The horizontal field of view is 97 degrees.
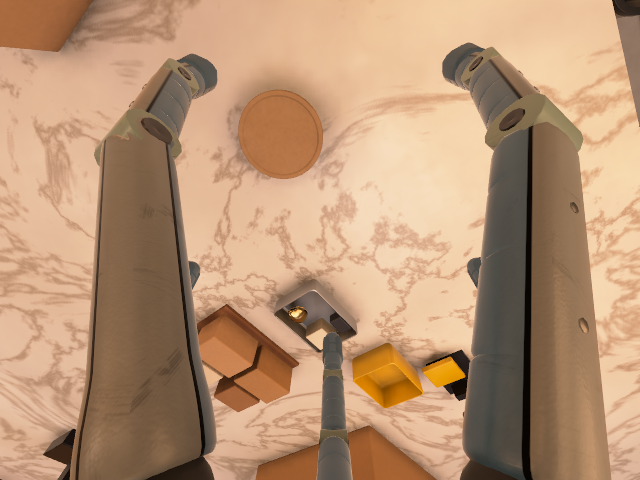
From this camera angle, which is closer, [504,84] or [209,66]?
[504,84]

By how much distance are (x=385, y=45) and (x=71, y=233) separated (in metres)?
0.568

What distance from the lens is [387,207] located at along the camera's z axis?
1.448 ft

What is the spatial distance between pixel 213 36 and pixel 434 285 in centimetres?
50.3

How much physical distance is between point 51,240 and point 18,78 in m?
0.255

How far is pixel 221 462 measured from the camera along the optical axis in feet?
2.917

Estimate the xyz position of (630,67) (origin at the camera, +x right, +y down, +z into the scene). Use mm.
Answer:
(1254, -697, 1137)

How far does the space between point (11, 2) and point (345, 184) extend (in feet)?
1.265

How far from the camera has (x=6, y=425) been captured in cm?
80.9

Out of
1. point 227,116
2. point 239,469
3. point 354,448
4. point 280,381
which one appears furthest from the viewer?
point 239,469

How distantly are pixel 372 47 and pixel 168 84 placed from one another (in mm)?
330

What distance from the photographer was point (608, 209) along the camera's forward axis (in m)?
0.433

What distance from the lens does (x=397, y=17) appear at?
32.4 centimetres

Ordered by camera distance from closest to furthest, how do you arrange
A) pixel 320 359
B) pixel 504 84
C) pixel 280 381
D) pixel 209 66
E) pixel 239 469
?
pixel 504 84, pixel 209 66, pixel 280 381, pixel 320 359, pixel 239 469

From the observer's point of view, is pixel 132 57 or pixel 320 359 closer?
pixel 132 57

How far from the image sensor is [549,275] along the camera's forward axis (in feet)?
0.135

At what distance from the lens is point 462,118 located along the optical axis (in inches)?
14.76

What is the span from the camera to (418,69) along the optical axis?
34.8cm

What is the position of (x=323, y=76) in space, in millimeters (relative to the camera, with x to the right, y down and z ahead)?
(4, -206, 355)

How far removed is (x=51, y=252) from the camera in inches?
19.74

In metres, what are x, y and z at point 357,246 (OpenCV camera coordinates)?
(0.064, 0.011, 0.478)

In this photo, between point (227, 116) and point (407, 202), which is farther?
point (407, 202)

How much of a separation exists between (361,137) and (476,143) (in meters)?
0.160
